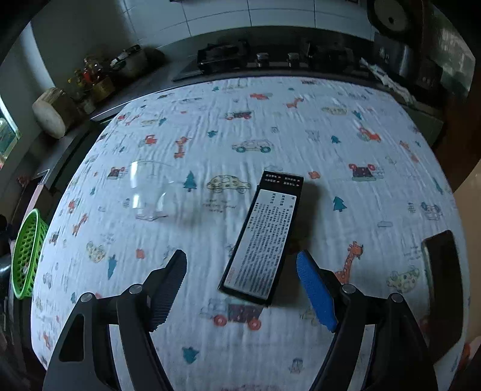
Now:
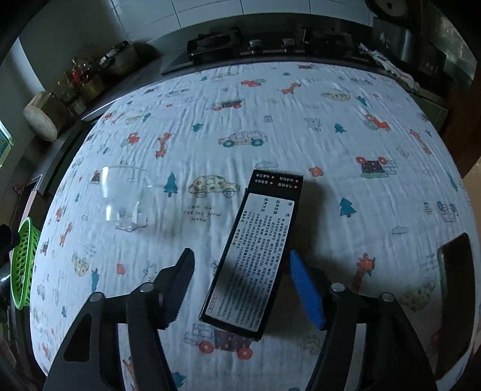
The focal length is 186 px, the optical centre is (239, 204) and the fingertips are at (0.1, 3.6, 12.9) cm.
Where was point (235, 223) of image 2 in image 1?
[249, 212]
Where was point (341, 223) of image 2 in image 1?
[334, 216]
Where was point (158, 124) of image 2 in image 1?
[175, 128]
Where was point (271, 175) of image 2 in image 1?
[277, 175]
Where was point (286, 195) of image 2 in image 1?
[290, 191]
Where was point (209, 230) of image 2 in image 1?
[225, 220]
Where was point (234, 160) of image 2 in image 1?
[245, 163]
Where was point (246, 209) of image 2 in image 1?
[257, 201]
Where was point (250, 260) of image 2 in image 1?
[261, 240]
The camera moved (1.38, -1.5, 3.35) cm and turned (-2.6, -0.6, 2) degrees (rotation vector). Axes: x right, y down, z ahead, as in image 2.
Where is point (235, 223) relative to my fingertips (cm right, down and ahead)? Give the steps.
Match in image 1: (249, 212)
Lens distortion: small
Without the rotation = (249, 212) rotated by (2.6, 0.6, -2) degrees = (251, 203)
Shift in y = 203 - 223 = -20 px
Pixels from centre = 203 - 204 = -1 px
Depth = (focal length * move down - pixels from centre * move ahead) / shift = (186 * (-1.5) - (-1) * 3.35) / (-20) = (-279 - (-3.35)) / (-20) = -275.65 / (-20) = 13.8 cm
Right of the camera = (x - centre x) * depth / focal length = (235 - 239) * 13.8 / 186 = -0.3 cm
Down from the camera = (y - centre y) * depth / focal length = (223 - 204) * 13.8 / 186 = 1.4 cm
Offset = (right, down, depth) - fingertips = (-0.3, 1.4, 13.8) - (0.1, 3.6, 12.9) = (-0.4, -2.2, 0.9) cm
Between the fingers? no
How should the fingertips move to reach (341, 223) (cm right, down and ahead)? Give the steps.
Match in image 1: (334, 216)
Lens distortion: large, but it mostly cancels out here
Without the rotation = (334, 216) rotated by (2.6, 0.6, -2) degrees = (337, 204)
Shift in y = 204 - 223 = -19 px
Pixels from centre = 204 - 204 = 0 px
Depth = (focal length * move down - pixels from centre * move ahead) / shift = (186 * (-1.5) - 0 * 3.35) / (-19) = (-279 - 0) / (-19) = -279 / (-19) = 14.7 cm
Right of the camera: about 9.0 cm
Down from the camera: about 1.7 cm
Offset = (right, down, depth) - fingertips = (9.0, 1.7, 14.7) - (0.1, 3.6, 12.9) = (8.9, -1.9, 1.8) cm
Between the fingers? no
